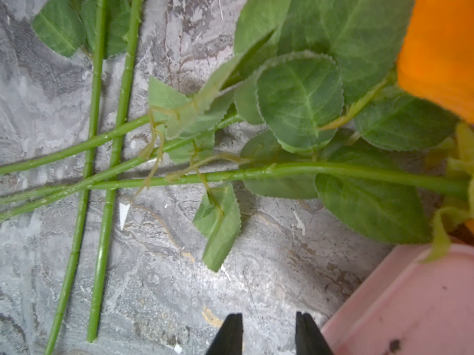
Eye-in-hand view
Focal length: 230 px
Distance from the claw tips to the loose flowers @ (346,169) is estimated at 6.7 cm.
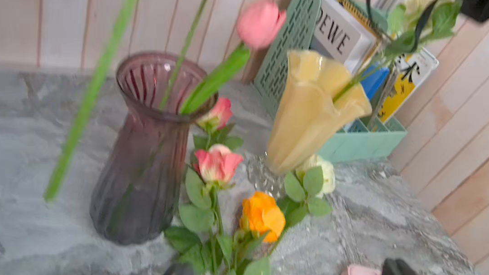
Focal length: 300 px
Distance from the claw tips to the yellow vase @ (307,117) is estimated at 34.6 cm.
